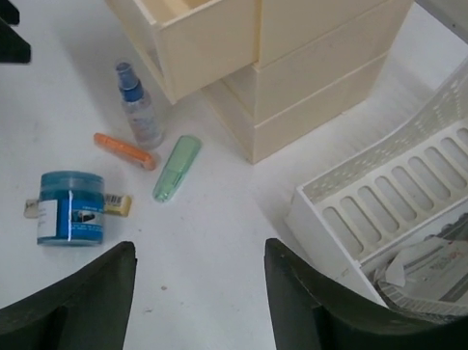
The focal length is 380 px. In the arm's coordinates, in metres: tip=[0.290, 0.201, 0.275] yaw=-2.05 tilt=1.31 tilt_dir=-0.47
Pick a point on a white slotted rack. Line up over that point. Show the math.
White slotted rack: pixel (424, 187)
Where the gripper would land: (220, 327)
Offset right in the picture ≈ 0.228 m
Offset up in the picture ≈ 0.141 m
Picture right, in the arm's axes = (cos(yaw), sin(yaw)) = (cos(-2.05), sin(-2.05)) = (-0.461, -0.887)
Picture up, in the arm's axes = (-sin(yaw), cos(yaw)) = (0.887, -0.461)
Move = offset right × picture right + offset up × picture up = 0.228 × (-0.461, -0.887) + 0.141 × (0.887, -0.461) = (0.020, -0.267) m
Goal = tip + move = (0.290, 0.201) + (0.020, -0.267) = (0.310, -0.066) m
Distance to move = √(0.020² + (-0.267)²) = 0.268 m
Lined up already (within 0.02 m)? 0.268 ≥ 0.02, so no
